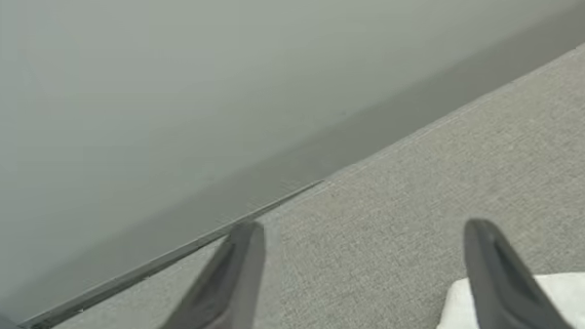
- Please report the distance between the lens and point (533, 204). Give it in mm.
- about 289mm
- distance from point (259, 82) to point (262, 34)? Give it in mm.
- about 52mm
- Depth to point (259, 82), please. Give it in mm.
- about 488mm
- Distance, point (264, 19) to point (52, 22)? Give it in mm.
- about 160mm
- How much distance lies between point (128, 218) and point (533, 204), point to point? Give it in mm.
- about 426mm
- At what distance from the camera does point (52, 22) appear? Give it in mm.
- about 380mm
